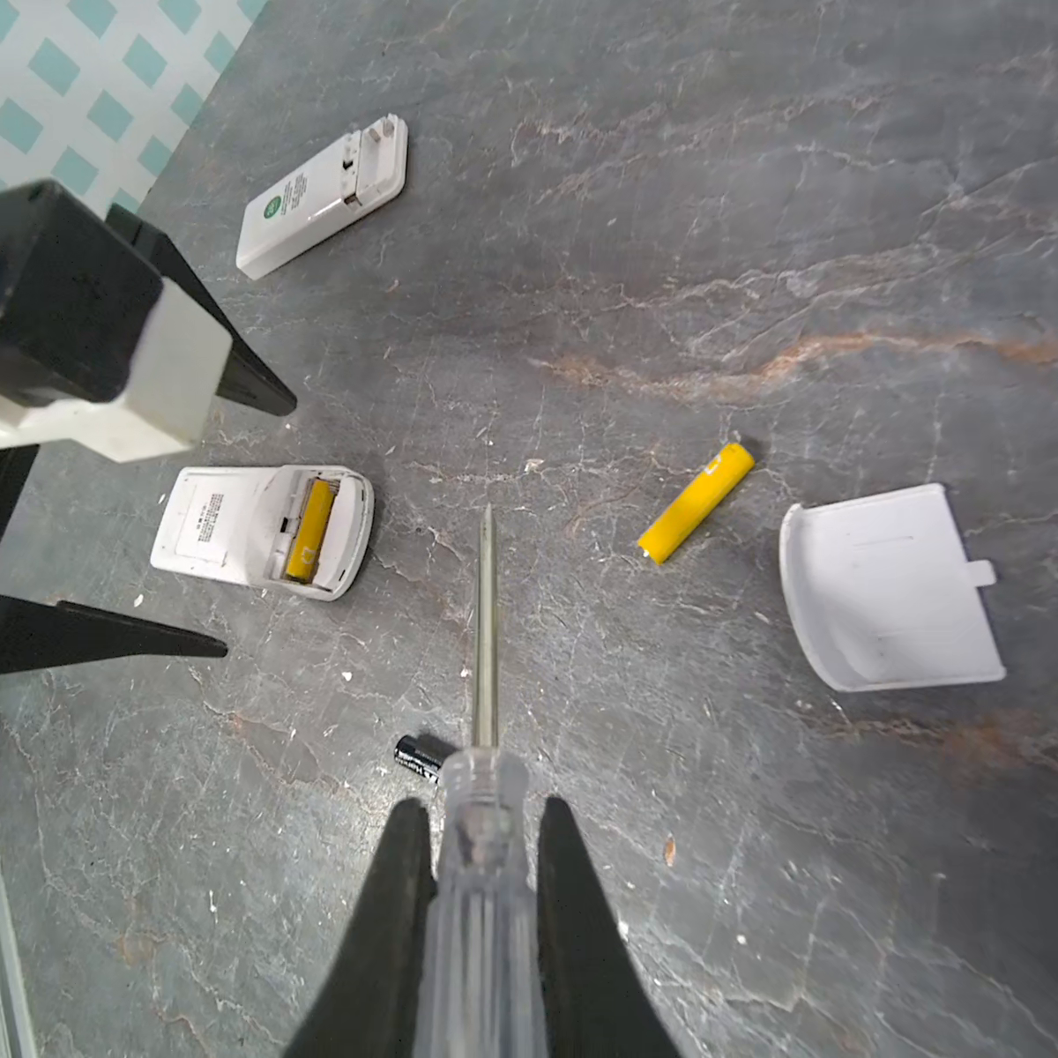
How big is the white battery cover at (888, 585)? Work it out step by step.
Physical span: about 5.0 cm
Endpoints: (881, 494), (898, 689)
Apparent span = sqrt((898 - 881)^2 + (689 - 494)^2) = 196 px
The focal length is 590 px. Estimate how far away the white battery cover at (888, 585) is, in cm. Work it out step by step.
Depth = focal length * physical span / apparent span = 590 * 5.0 / 196 = 15.1 cm
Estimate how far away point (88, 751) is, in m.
0.321
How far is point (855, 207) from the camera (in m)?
0.200
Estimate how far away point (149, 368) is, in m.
0.122
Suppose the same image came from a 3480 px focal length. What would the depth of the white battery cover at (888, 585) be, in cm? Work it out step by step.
Depth = focal length * physical span / apparent span = 3480 * 5.0 / 196 = 88.8 cm
